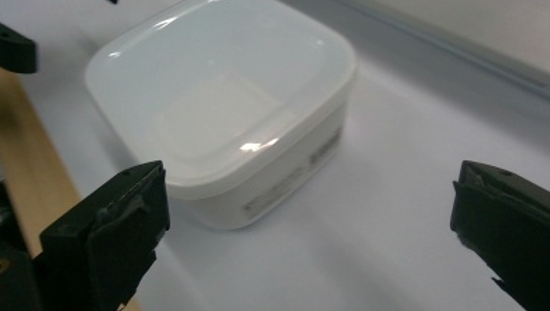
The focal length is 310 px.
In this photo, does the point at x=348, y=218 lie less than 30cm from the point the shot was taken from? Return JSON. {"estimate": true}
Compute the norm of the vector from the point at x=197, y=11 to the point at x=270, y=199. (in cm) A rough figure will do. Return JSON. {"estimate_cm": 11}
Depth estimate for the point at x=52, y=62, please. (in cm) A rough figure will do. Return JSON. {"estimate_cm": 28}
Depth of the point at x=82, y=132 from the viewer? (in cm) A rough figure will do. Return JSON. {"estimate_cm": 23}
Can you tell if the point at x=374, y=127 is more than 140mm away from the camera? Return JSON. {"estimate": true}
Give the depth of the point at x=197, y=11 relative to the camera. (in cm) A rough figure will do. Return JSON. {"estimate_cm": 17}
